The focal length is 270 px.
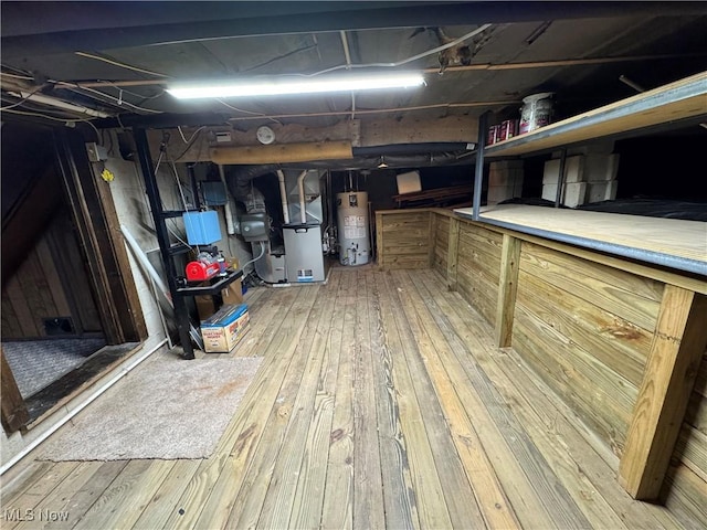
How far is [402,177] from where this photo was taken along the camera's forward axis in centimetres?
466

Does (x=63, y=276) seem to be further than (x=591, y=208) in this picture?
Yes

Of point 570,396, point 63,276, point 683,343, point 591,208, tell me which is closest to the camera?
point 683,343

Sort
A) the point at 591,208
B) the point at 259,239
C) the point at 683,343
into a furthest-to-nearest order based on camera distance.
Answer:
1. the point at 259,239
2. the point at 591,208
3. the point at 683,343

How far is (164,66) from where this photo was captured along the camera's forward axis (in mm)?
1391

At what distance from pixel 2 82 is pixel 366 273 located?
3.82 m

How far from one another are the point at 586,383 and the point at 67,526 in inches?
97.5

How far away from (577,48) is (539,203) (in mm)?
1546

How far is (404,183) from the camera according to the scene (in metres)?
4.68

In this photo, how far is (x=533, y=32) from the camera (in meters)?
1.25

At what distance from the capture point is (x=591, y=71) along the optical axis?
1699mm

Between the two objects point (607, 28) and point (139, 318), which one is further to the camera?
point (139, 318)

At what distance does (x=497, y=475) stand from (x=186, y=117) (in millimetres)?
2861

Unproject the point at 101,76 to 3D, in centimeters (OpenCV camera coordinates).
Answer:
(-137, -102, 145)

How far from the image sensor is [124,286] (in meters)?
2.19

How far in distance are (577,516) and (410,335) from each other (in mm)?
1500

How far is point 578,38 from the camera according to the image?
4.25 ft

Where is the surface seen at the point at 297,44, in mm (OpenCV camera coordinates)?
(-264, -1044, 1270)

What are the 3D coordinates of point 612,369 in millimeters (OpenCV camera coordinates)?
(1226, 494, 1269)

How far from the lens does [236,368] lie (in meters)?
2.09

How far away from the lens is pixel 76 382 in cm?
178

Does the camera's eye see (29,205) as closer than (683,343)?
No

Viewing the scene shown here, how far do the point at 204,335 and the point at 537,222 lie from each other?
266cm
